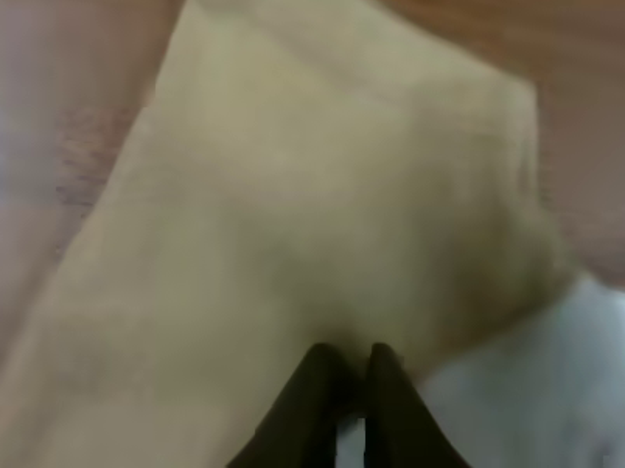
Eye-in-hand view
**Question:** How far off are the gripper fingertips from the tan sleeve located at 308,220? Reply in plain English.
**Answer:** About 1.3 inches from the tan sleeve located at 308,220.

